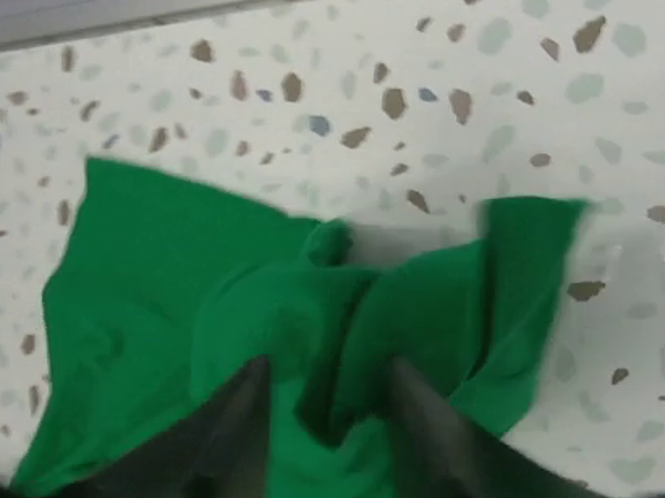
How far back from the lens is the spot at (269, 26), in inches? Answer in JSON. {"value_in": 16.6}
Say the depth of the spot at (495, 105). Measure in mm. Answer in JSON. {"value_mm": 359}
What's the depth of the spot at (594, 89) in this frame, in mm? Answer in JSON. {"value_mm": 337}
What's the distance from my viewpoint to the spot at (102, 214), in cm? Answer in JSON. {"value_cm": 47.5}
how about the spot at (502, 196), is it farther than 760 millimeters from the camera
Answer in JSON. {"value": false}
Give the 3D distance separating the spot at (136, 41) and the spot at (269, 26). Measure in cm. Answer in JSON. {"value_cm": 11.1}
